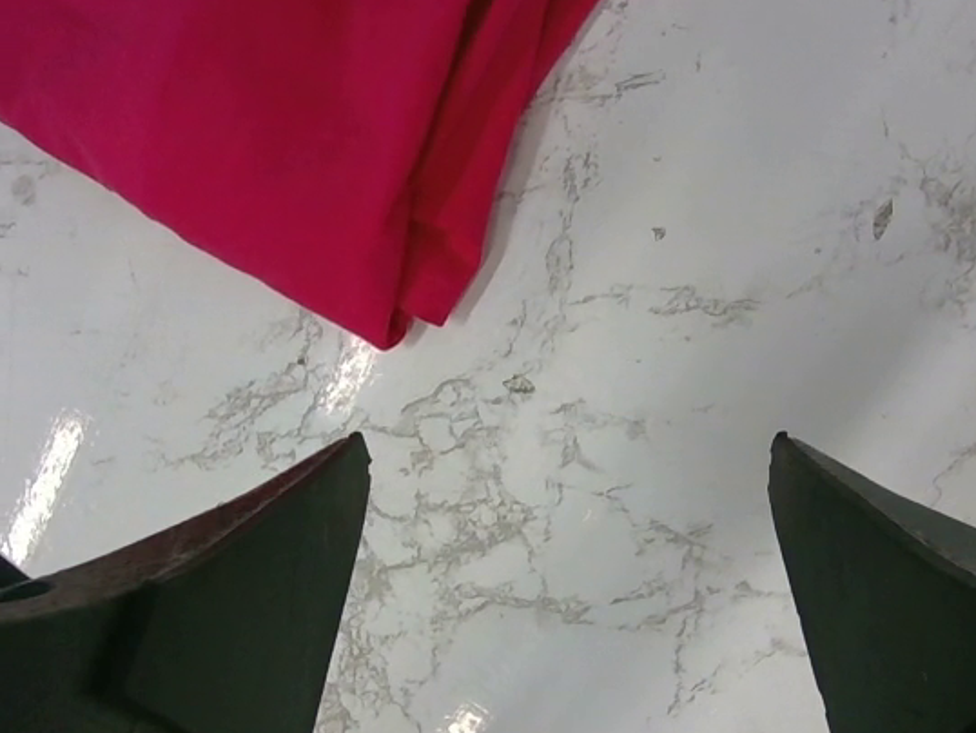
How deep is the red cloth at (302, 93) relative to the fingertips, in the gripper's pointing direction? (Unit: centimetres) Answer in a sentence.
For the fingertips to be even with the red cloth at (302, 93), the arm must advance 16.1 cm.
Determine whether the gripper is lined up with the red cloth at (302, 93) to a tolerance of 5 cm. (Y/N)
N.
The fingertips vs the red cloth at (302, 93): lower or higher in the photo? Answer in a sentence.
The fingertips are lower in the photo.
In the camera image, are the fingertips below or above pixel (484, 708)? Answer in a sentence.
In the camera image, the fingertips are above pixel (484, 708).
